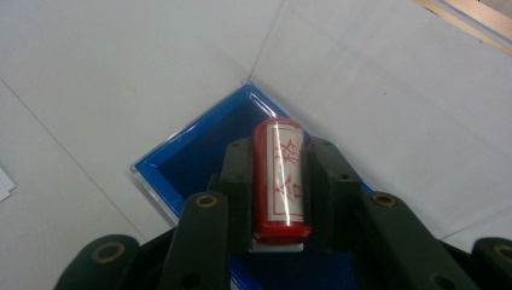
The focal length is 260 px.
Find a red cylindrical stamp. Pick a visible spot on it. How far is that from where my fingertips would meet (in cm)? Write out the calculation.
Where the fingertips would meet: pixel (276, 160), depth ≈ 11.2 cm
Red cylindrical stamp: pixel (279, 180), depth ≈ 8.7 cm
Forward = object depth − fingertip depth = 8.7 − 11.2 = -2.5 cm
Right of the fingertips ≈ -0.1 cm
Down from the fingertips ≈ 0.5 cm
Total distance = √(forward² + right² + down²) = √((-2.5)² + (-0.1)² + 0.5²) = 2.6 cm
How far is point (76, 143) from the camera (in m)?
0.15
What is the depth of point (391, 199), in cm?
7.0
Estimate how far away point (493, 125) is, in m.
0.19
